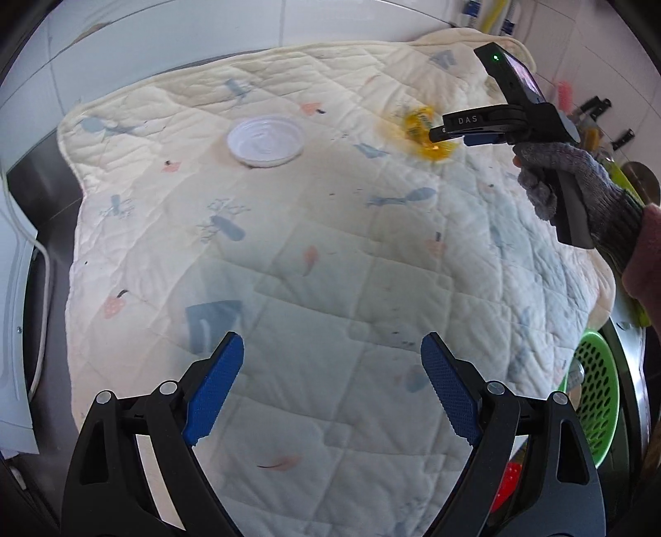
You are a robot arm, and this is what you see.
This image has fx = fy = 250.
the white plastic lid at column 265, row 140 depth value - 28.7 centimeters
estimated depth of the wrapper at column 417, row 123 - 31.4 centimeters
3D dist the spot at column 385, row 372 to the wrapper at column 417, row 123 - 33.0 centimeters
